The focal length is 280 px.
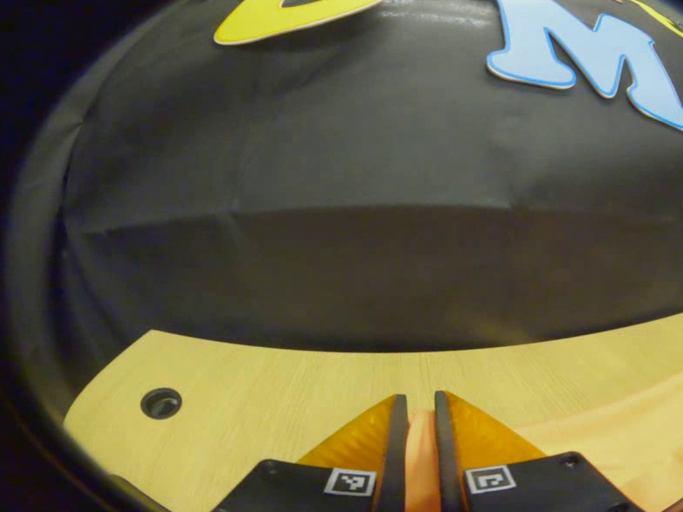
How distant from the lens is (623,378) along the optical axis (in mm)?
158

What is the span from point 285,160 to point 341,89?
0.12 meters

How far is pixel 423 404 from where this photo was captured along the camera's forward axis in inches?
8.65

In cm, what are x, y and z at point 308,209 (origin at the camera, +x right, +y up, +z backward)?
(-3.7, 5.6, -29.5)

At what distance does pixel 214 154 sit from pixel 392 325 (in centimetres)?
33.3

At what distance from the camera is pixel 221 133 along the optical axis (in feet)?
1.01

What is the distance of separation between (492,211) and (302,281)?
0.753 feet

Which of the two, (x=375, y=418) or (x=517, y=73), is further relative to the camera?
(x=517, y=73)

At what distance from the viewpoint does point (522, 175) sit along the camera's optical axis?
240 millimetres

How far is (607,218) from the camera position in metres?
0.22

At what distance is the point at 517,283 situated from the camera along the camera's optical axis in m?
0.27

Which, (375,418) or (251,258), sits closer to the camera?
(375,418)

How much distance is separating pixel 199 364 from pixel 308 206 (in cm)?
26.7

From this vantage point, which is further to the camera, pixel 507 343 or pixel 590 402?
pixel 507 343

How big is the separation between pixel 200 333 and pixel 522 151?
20.72 inches

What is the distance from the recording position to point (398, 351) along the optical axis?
326mm

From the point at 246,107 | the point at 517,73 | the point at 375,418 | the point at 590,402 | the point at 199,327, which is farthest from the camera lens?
the point at 199,327

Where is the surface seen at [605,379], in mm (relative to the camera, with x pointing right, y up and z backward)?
(281, -161, -172)

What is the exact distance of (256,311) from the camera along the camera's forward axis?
351 mm

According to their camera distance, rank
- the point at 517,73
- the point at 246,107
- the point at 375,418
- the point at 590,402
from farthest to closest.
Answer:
the point at 246,107
the point at 517,73
the point at 590,402
the point at 375,418

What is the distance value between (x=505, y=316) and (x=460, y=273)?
8.9cm

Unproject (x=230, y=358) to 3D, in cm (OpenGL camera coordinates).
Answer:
(-15.4, -14.5, -32.2)

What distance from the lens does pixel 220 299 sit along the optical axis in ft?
1.18
